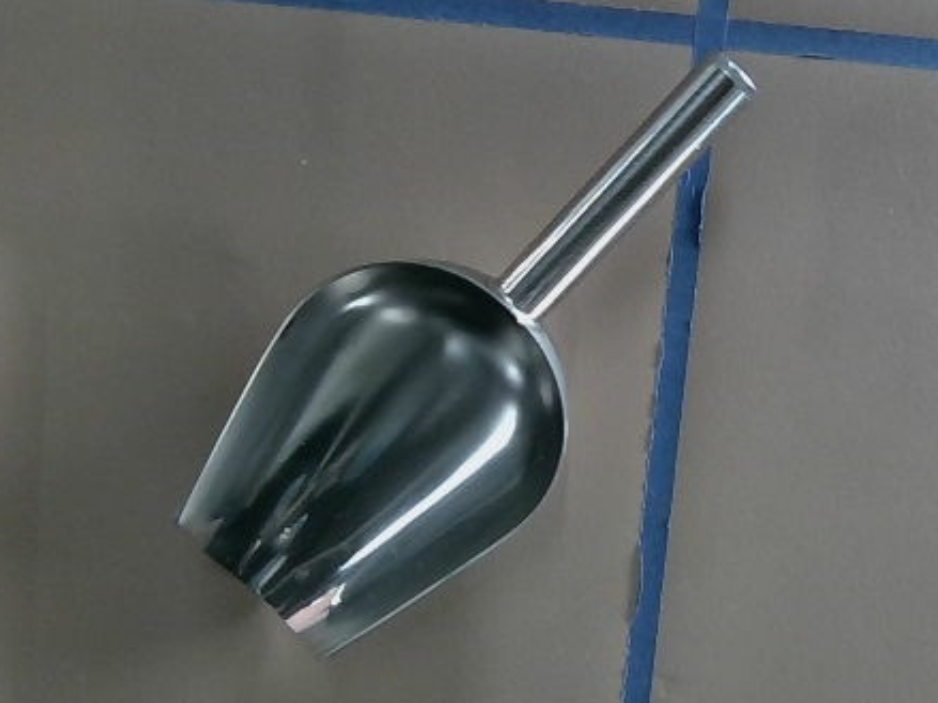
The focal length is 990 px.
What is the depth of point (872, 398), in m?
0.341
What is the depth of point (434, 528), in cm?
32.0
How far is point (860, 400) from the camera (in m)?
0.341
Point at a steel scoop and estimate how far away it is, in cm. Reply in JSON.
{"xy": [379, 449], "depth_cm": 31.5}
